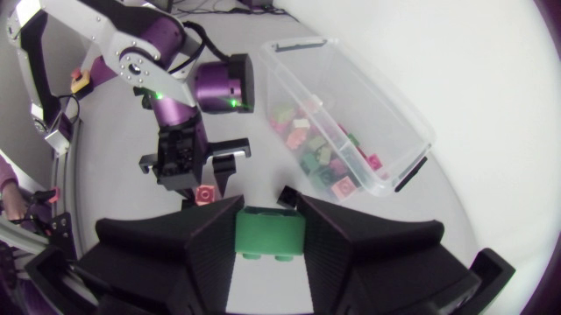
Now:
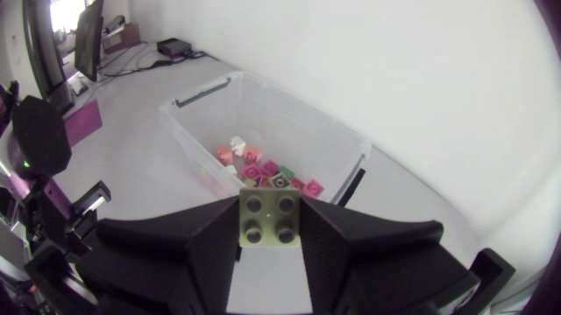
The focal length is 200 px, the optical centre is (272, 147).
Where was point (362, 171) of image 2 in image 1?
[425, 158]
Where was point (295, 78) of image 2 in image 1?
[373, 59]
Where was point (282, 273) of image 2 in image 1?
hidden
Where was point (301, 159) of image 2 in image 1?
[369, 133]
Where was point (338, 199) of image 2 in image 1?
[406, 172]
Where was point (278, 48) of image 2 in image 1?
[363, 27]
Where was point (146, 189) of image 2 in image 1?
[213, 121]
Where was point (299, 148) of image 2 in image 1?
[371, 122]
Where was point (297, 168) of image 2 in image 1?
[362, 140]
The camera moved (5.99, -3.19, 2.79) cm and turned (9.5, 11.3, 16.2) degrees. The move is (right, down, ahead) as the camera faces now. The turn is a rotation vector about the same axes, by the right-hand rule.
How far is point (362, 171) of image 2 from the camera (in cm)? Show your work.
Match in image 1: (425, 158)
Lens distortion: too large to triangulate
Depth by eye: about 24.9 cm
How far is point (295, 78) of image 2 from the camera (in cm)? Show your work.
Match in image 1: (373, 59)
Lens distortion: too large to triangulate
Depth by eye: about 62.0 cm
